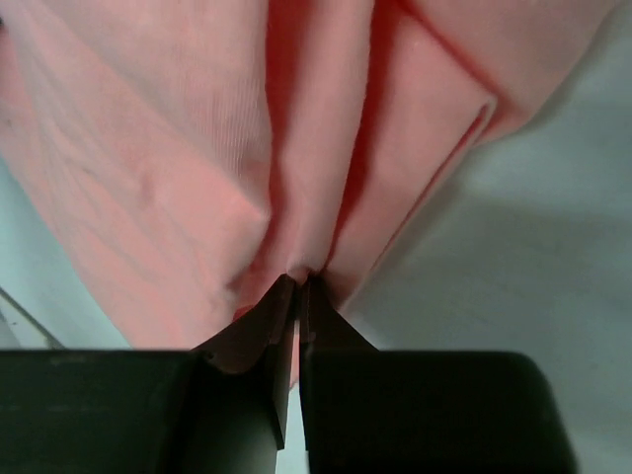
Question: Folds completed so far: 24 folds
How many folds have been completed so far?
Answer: 24 folds have been completed so far.

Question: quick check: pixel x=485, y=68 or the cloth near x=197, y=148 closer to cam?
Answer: pixel x=485, y=68

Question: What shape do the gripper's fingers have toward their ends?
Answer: Tapered to narrow tips

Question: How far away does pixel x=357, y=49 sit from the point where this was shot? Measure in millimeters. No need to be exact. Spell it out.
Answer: ninety-four millimetres

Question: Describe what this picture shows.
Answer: A close-up from a gripper camera shows two dark fingers at the bottom meeting at a crumpled piece of pink fabric on a pale, bluish-grey surface.

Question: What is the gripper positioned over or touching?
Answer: The gripper's tips are at the folded pink fabric, which lies on a pale surface.

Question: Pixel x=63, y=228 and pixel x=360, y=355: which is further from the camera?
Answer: pixel x=63, y=228

